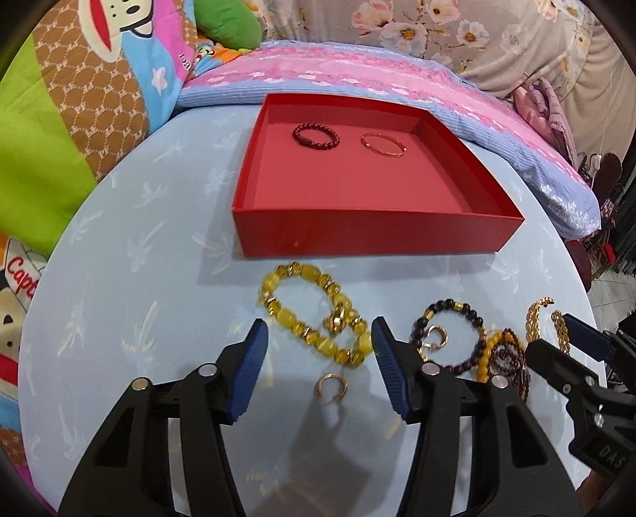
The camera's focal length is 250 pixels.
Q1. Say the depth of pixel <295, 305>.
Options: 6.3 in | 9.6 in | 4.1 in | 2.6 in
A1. 6.3 in

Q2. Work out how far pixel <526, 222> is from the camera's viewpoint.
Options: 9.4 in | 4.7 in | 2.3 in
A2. 9.4 in

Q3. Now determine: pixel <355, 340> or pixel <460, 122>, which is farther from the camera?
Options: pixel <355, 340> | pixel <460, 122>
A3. pixel <460, 122>

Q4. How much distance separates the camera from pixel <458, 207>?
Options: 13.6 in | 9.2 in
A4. 9.2 in

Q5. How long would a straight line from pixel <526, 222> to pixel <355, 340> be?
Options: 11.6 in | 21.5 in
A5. 11.6 in

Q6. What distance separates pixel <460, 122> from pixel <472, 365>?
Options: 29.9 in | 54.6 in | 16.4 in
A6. 16.4 in

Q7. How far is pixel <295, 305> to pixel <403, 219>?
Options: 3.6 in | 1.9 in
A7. 3.6 in

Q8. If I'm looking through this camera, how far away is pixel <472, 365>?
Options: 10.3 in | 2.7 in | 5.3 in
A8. 5.3 in

